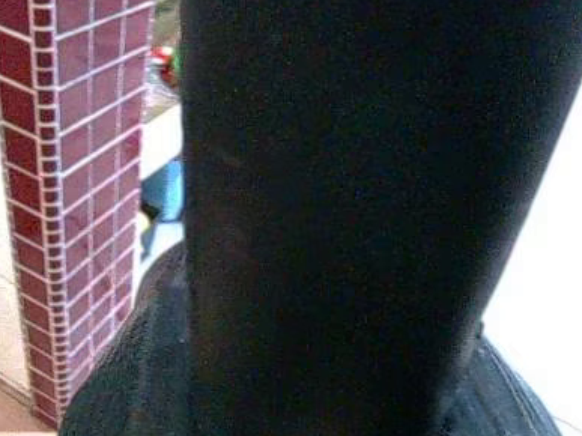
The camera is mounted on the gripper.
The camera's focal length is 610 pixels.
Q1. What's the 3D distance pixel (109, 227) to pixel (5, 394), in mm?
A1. Approximately 381 mm.

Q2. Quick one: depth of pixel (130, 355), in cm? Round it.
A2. About 6 cm.

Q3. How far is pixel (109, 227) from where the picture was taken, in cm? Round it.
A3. Pixel (109, 227) sits about 73 cm away.

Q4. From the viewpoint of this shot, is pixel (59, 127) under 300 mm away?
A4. no

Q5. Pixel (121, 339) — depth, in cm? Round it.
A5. 7 cm, roughly.

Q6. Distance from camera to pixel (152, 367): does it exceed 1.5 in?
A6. yes

